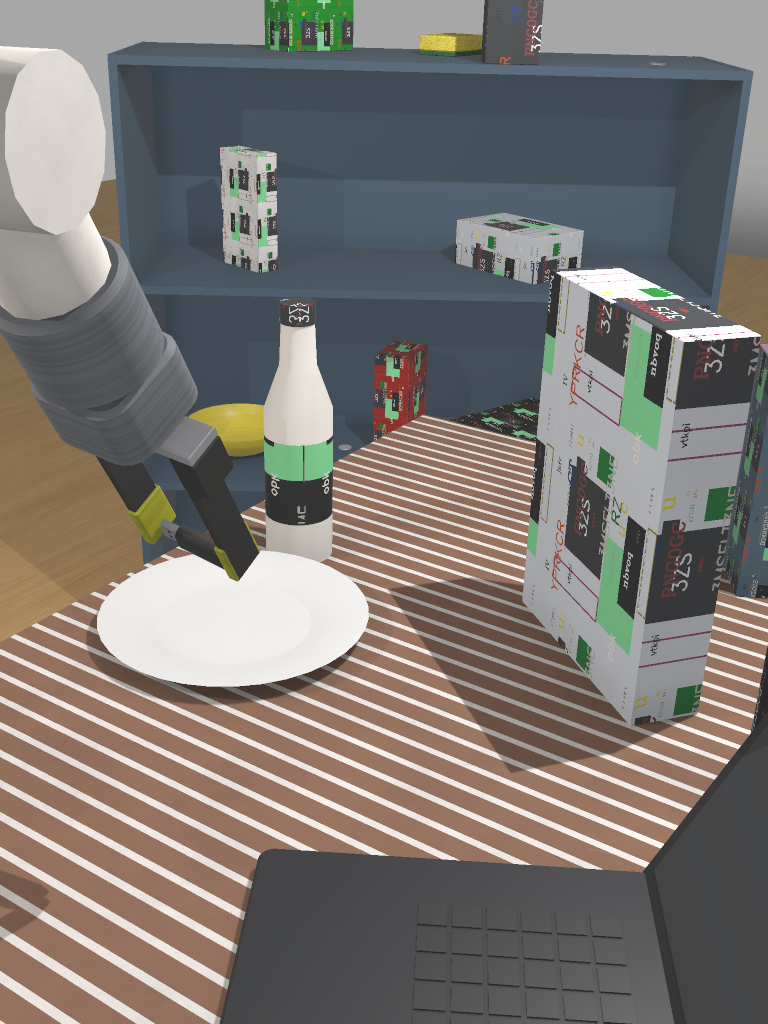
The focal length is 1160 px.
camera range to the box at 635,483 (centimetres): 78.0
closer to viewer the plug at 192,541 vs the surface at 269,503: plug at 192,541
true distance the bottle at 298,442 to the surface at 205,650 (centimetres): 19.8
the surface at 518,128 or the bottle at 298,442 farther away: surface at 518,128
the plate at 232,620 ↔ the surface at 134,314 distance (centimetres): 47.7
